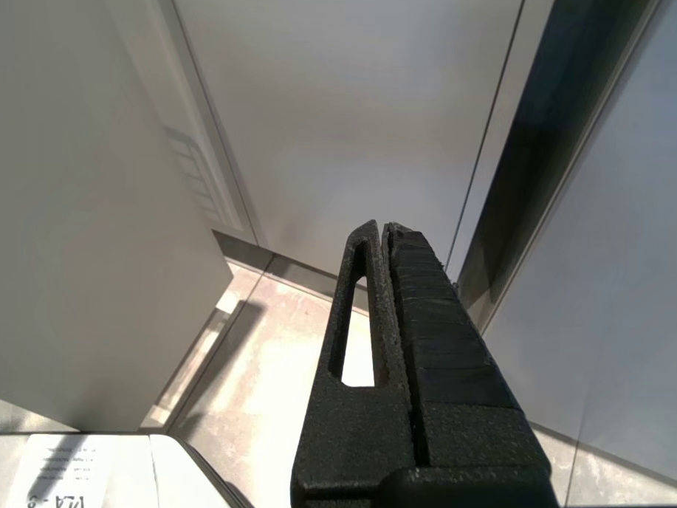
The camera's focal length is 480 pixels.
Based on this photo, what's the distance between the surface at 68,245 and the surface at 566,30? (Unit: cm) -> Approximately 46.1 centimeters
If you measured straight from the surface at 664,321 to the surface at 528,265 with a ruler, what would you get? (Unit: cm) -> Approximately 12.1 centimeters
Quick one: depth of the surface at 652,249? (Unit: cm) -> Approximately 34.1 centimeters
What is the direct line distance between the surface at 633,452 and the surface at 652,249? (Unit: cm) -> Approximately 47.6 centimeters
How far does the surface at 633,452 lie from the point of view of this shot? (Unit: cm) -> Approximately 66.4 centimeters
Say whether the surface at 528,265 sits closer to the lens than the surface at 563,437 does. Return a boolean. -> True
What's the camera depth reading for the surface at 566,30? (Unit: cm) -> Approximately 34.3 centimeters
